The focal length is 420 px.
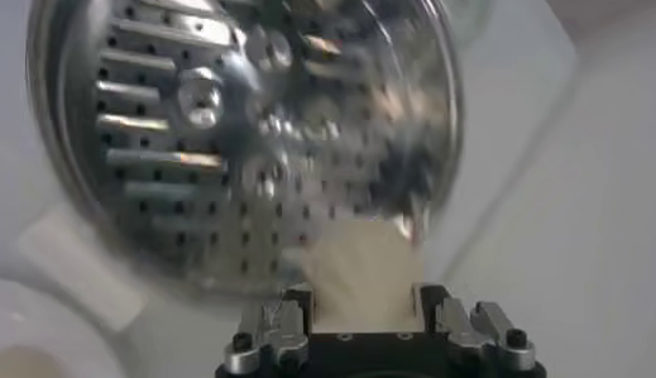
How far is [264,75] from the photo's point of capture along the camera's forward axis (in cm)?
34.3

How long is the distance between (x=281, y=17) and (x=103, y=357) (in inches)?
13.99

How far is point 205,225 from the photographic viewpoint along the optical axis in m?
0.325

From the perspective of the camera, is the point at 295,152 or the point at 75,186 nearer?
the point at 75,186

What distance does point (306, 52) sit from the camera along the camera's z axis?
1.177 feet

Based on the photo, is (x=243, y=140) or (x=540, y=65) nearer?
(x=243, y=140)

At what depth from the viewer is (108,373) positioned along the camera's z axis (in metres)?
0.408

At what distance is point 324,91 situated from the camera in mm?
366

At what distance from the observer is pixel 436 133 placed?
35.2 cm

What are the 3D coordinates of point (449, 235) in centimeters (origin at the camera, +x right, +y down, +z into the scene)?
(17.5, 6.7, 59.4)

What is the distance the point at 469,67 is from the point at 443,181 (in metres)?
0.366

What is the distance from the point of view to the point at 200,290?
0.886ft

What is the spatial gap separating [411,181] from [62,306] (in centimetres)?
33.8

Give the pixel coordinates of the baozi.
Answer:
(362, 269)

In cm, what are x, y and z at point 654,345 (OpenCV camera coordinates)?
(33.6, 16.2, 41.1)

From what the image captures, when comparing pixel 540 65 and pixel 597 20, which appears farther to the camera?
pixel 597 20

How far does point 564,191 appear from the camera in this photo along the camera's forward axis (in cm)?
57.0

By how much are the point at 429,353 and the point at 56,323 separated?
1.262 ft
